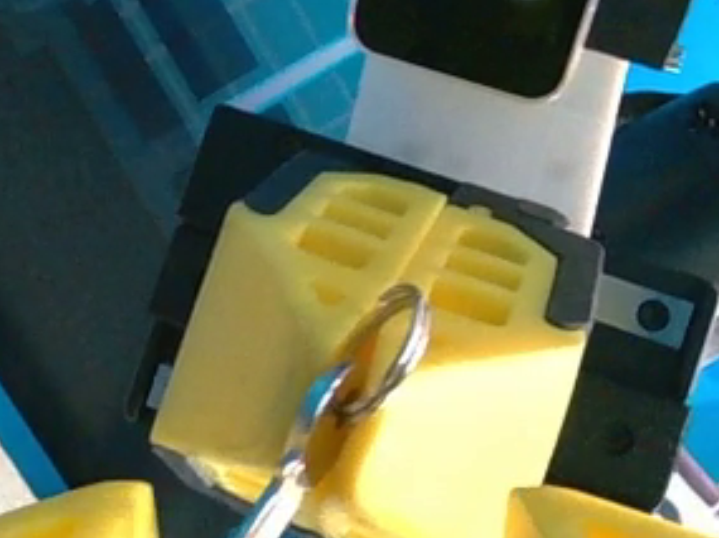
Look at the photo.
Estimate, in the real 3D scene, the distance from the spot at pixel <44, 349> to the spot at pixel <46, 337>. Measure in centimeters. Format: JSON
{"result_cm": 1.1}

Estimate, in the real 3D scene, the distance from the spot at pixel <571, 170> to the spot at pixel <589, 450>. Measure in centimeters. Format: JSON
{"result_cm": 5.3}

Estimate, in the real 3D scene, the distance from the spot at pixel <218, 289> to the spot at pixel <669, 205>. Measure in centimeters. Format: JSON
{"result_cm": 14.9}

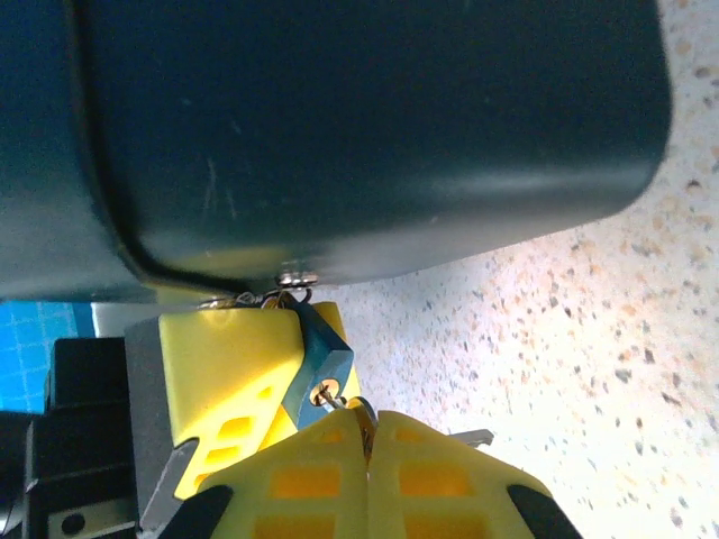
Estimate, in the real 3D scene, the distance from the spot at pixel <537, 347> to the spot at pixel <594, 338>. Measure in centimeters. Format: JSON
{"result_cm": 2.4}

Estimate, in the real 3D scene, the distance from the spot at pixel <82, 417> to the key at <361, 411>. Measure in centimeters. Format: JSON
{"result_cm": 10.4}

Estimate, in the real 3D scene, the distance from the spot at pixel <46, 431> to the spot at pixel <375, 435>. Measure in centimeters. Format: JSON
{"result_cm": 11.5}

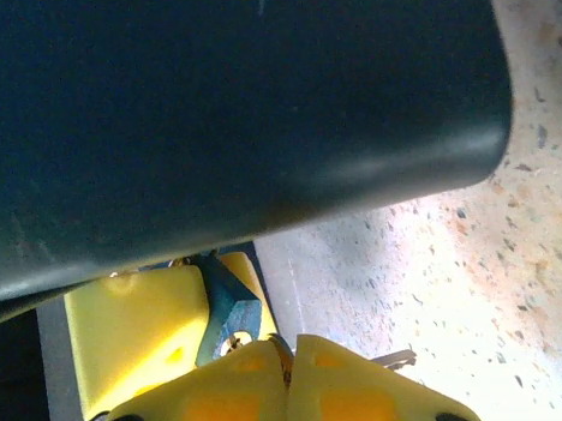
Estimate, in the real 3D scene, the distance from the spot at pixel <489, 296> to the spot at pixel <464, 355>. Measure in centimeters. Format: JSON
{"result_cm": 2.7}

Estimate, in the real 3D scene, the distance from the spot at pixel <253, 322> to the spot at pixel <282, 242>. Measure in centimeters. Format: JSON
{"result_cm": 27.9}

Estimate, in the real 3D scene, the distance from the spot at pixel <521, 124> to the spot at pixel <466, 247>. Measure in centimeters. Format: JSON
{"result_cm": 3.5}

